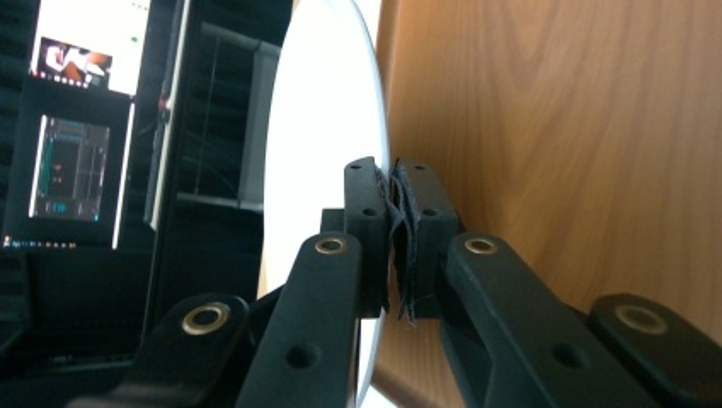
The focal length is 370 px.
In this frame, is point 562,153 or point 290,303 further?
point 562,153

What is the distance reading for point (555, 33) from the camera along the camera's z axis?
0.553 feet

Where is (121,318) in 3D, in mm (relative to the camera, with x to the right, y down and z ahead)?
(-1056, 505, 1617)

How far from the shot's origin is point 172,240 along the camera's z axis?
1548mm

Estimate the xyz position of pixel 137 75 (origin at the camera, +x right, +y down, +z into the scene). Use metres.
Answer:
(-0.872, -0.502, 1.427)

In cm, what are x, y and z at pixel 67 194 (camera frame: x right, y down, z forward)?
(-111.6, -3.7, 139.1)

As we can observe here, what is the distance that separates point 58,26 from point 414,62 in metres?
1.590

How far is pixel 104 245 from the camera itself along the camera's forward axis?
1489mm

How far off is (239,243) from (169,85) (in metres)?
0.732

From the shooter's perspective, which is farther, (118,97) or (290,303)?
(118,97)

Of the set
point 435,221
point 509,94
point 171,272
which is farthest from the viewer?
point 171,272

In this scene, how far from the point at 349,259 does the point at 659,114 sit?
0.422 ft

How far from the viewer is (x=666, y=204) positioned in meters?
0.126

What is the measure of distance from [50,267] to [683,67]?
191.1 cm

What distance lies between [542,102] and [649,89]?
4.3cm

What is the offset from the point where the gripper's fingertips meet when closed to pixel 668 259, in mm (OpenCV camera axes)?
(94, 17, 13)

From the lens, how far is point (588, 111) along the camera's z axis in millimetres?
152

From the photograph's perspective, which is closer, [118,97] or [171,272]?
[118,97]

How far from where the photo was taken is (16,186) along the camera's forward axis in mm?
1312

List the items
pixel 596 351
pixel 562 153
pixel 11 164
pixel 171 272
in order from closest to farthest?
pixel 596 351 → pixel 562 153 → pixel 11 164 → pixel 171 272

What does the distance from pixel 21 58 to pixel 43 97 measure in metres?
0.134

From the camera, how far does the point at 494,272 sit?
0.068 m

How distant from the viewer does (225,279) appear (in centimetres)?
171.9

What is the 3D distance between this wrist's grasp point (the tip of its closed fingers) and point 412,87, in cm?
17.1

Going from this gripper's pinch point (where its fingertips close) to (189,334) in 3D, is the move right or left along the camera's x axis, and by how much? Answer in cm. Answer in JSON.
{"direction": "left", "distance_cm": 3.7}

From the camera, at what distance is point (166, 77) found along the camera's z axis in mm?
1429

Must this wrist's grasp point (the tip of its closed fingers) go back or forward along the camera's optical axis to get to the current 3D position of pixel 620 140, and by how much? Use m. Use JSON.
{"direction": "forward", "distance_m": 0.028}
